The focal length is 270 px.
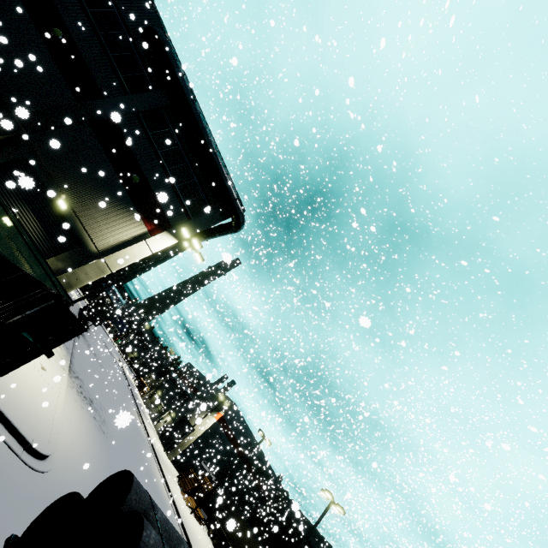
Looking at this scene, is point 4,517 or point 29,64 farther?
point 29,64

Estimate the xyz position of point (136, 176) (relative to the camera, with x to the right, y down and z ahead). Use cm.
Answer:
(-842, -596, 1680)

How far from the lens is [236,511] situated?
112ft

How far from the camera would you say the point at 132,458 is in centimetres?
2039

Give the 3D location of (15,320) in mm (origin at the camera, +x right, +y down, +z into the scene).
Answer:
(-4037, 730, 4285)

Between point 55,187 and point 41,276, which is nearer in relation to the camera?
point 41,276

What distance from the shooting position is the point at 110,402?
82.1ft

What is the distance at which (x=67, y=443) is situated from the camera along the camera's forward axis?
1179 cm

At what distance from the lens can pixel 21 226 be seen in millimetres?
4941

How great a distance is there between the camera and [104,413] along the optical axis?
20.8 meters

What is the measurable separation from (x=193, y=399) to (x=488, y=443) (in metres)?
46.2

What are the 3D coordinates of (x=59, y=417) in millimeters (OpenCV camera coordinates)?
(-9180, 6138, 11727)

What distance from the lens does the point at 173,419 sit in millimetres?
44844

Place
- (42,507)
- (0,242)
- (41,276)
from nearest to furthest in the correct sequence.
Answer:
(0,242) < (41,276) < (42,507)

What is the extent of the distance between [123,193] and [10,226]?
1449 cm

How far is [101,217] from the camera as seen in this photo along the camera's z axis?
1593cm

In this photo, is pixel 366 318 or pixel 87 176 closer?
pixel 366 318

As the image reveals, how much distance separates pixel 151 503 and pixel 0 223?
4.35 m

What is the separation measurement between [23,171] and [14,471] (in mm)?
13954

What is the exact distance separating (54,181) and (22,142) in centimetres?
217

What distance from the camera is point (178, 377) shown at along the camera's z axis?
186 feet

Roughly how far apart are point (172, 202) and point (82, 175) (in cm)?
495

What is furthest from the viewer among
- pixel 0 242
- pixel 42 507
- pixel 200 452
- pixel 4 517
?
pixel 200 452
